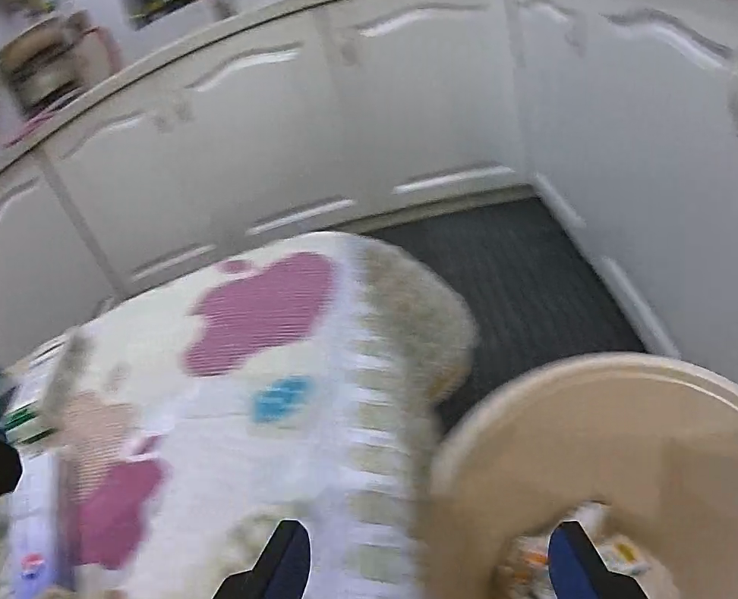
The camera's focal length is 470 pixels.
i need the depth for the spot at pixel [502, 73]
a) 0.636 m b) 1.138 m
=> b) 1.138 m
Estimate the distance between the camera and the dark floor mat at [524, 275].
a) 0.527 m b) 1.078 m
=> b) 1.078 m
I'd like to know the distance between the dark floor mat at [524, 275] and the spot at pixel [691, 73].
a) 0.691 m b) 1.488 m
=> a) 0.691 m
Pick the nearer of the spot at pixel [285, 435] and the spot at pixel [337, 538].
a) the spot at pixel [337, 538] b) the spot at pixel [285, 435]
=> a) the spot at pixel [337, 538]
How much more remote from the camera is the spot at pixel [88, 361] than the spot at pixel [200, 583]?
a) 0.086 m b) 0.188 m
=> b) 0.188 m
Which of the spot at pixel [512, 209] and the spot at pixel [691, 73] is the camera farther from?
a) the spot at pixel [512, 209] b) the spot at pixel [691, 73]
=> a) the spot at pixel [512, 209]
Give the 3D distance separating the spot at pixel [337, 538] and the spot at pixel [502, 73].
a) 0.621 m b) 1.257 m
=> b) 1.257 m
